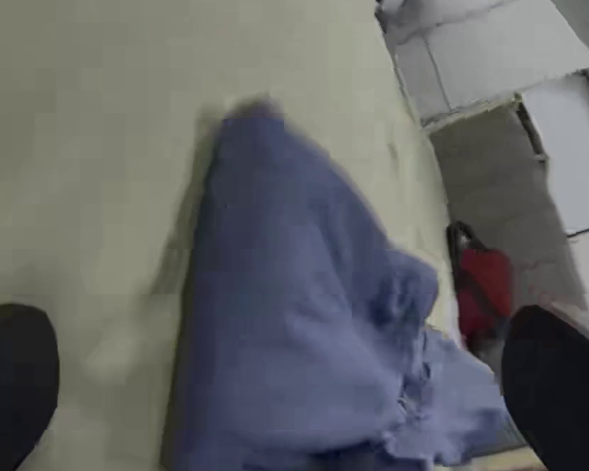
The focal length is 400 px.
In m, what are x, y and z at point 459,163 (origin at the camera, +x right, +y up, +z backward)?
(0.564, 0.223, -1.288)

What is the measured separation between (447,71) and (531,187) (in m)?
2.217

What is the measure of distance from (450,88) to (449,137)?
1806 mm

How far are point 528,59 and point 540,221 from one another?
7.450 feet

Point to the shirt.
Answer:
[304, 319]

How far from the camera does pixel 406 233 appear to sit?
1.846 feet

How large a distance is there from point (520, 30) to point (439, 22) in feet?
2.557

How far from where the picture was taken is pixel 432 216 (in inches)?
34.45

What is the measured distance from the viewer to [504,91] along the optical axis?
260.1 centimetres

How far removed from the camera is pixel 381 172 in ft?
1.633

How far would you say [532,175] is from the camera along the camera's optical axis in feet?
3.728

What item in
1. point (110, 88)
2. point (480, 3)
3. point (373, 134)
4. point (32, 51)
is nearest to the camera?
point (32, 51)

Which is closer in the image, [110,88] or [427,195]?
[110,88]

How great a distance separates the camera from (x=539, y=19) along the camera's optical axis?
2.628 m

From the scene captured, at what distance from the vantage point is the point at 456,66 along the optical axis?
2.880m

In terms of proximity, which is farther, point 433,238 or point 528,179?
point 528,179

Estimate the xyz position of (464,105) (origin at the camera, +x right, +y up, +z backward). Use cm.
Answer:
(129.0, 91.0, -273.2)

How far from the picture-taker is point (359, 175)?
0.392 metres
